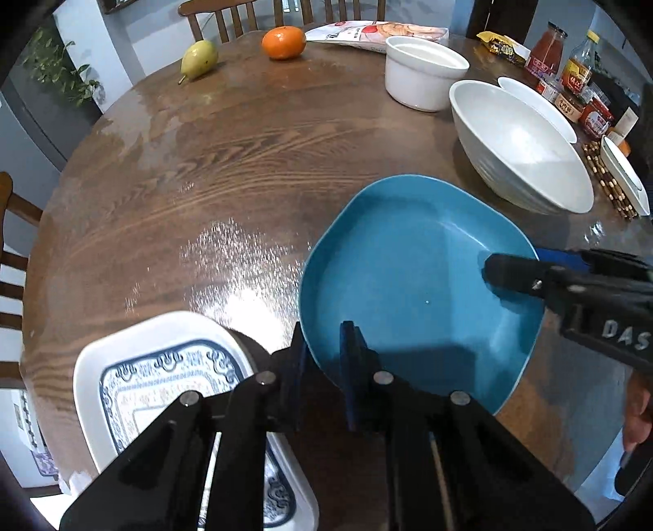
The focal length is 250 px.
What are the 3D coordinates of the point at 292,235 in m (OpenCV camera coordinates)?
(-0.022, -0.019, 0.153)

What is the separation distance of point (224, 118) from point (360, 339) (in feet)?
0.783

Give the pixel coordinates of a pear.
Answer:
[198, 56]

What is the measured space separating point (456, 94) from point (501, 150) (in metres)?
0.080

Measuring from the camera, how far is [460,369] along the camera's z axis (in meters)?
0.116

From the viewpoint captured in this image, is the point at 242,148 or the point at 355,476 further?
the point at 242,148

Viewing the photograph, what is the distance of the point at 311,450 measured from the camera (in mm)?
107

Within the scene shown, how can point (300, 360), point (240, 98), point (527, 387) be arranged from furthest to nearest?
1. point (240, 98)
2. point (527, 387)
3. point (300, 360)

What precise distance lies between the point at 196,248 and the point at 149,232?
0.172ft

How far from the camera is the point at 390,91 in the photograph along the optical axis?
204mm

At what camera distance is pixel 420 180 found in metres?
0.140

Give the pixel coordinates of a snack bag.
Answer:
[376, 32]

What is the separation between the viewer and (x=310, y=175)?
17.1 cm

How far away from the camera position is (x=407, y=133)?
19.0cm

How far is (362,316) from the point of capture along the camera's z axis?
5.18 inches

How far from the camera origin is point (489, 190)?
168 millimetres

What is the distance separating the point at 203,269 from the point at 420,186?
147 millimetres

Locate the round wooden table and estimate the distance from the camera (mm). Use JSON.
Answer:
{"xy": [203, 172], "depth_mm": 177}

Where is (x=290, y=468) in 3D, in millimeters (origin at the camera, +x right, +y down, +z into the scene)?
(-16, 87, 82)

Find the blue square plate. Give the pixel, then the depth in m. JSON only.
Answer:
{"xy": [412, 278], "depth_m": 0.139}

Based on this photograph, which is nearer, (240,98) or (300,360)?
(300,360)
